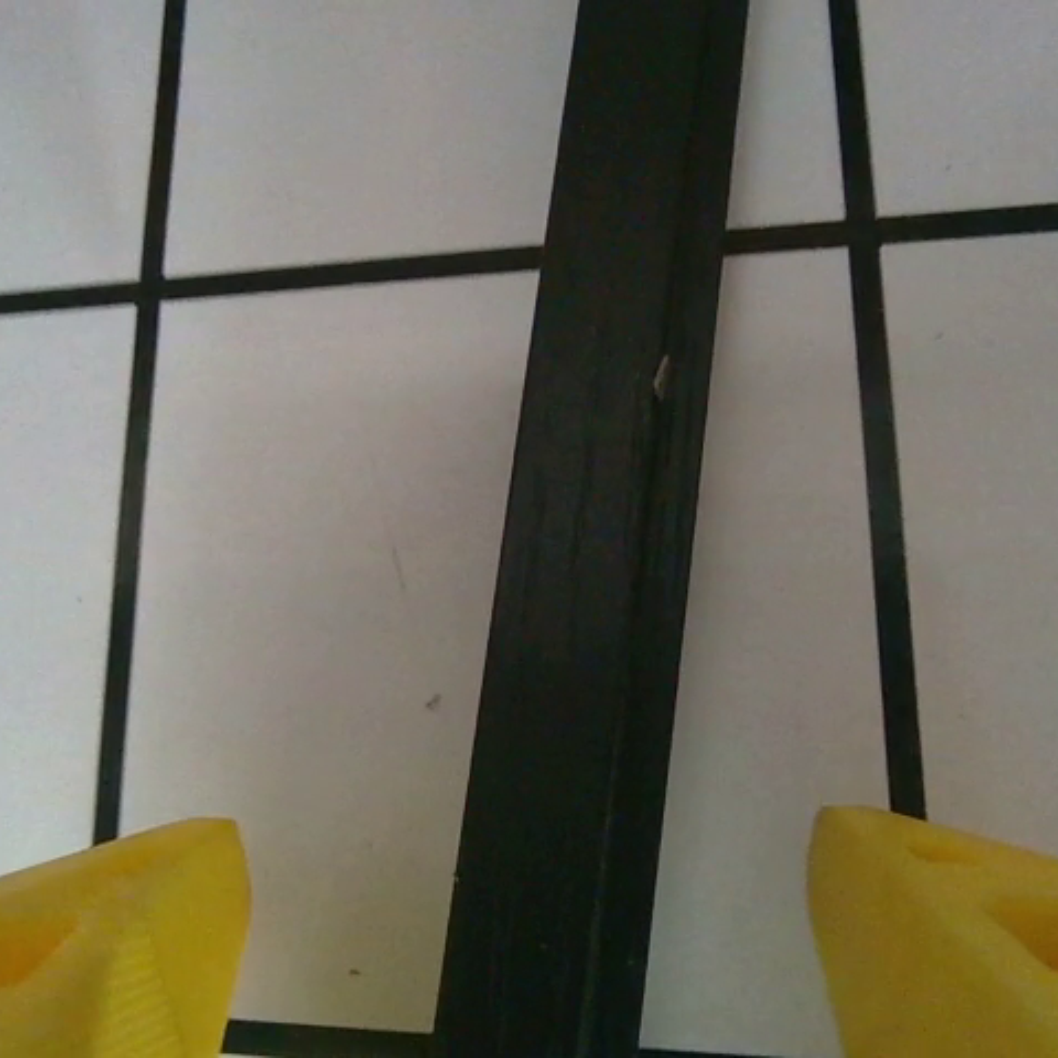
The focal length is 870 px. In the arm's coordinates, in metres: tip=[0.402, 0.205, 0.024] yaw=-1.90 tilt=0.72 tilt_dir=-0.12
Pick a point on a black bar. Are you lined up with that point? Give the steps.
Black bar: at (527, 979)
Spot straight below the gripper: (528, 855)
Error right in the image ≈ -0.001 m
Error up in the image ≈ -0.012 m
Image right, in the arm's axes = (cos(yaw), sin(yaw)) = (cos(-1.90), sin(-1.90)) = (-0.323, -0.946)
Image up, in the arm's axes = (-sin(yaw), cos(yaw)) = (0.946, -0.323)
Move = error right × image right + error up × image up = -0.001 × (-0.323, -0.946) + (-0.012) × (0.946, -0.323) = (-0.011, 0.005) m
Target = tip + move = (0.402, 0.205) + (-0.011, 0.005) = (0.391, 0.210) m
Length of the move = √((-0.011)² + 0.005²) = 0.012 m
Lined up (within 0.02 m)? 0.012 < 0.02, so yes
